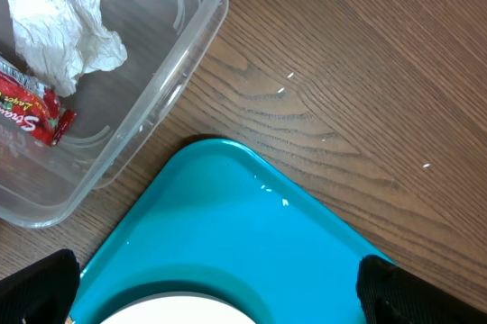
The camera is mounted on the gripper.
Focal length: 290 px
Measure how far the red snack wrapper located at [13, 91] is from the gripper's fingertips. Answer: The fingertips are 18.4 cm from the red snack wrapper located at [13, 91].
